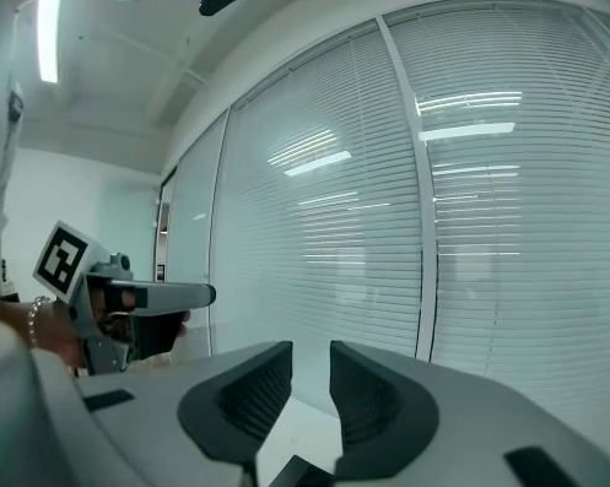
Seen from the camera, which is farther off, the spot at pixel (347, 336) or the spot at pixel (235, 256)? Format: JSON
=> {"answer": "spot at pixel (235, 256)"}
From the camera, how far is the spot at pixel (437, 310)? Measure in centimetres. Format: JSON
=> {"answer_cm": 38.7}
Distance of the spot at pixel (290, 147) from the lens? Measure in centimetres. Format: JSON
=> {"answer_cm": 76.2}
